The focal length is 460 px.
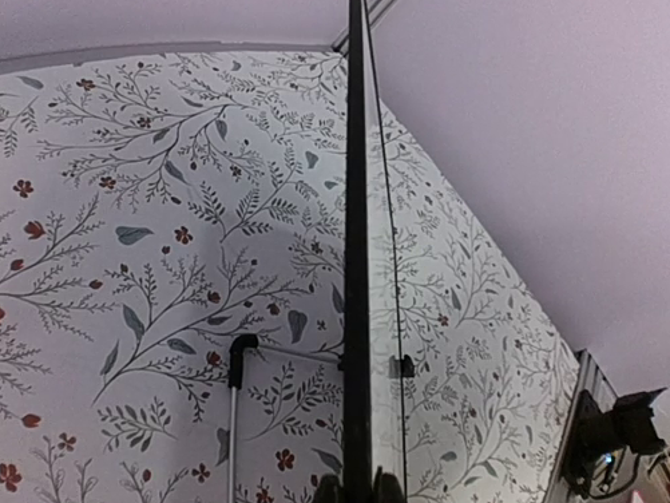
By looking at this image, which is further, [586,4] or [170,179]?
[586,4]

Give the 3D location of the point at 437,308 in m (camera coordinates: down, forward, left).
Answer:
(0.068, 0.530, -0.122)

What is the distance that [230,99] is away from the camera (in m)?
0.509

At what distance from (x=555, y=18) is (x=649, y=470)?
847mm

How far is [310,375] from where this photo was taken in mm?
375

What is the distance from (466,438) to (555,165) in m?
0.467

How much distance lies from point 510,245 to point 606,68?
0.347m

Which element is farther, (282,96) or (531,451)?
(282,96)

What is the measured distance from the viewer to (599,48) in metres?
0.571

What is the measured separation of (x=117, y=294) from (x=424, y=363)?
312 millimetres

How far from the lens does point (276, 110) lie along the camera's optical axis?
1.812ft

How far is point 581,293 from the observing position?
71.2 cm

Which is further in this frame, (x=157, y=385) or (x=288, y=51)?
(x=288, y=51)

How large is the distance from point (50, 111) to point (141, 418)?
28.0cm

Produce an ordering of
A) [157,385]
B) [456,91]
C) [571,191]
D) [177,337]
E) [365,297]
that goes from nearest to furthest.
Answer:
[365,297] < [157,385] < [177,337] < [571,191] < [456,91]

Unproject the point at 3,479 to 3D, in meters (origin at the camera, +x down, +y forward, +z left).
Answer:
(0.132, 0.196, 0.197)

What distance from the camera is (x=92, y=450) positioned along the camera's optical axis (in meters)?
0.241

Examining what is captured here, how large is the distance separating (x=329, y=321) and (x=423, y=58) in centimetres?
54.1

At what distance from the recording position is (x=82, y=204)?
1.073 feet

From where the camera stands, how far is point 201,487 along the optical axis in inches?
10.62

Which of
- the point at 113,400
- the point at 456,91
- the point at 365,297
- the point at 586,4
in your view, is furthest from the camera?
the point at 456,91

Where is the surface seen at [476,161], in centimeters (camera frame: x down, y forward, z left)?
(-15.7, 75.1, -24.4)

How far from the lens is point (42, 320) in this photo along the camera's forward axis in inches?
10.36
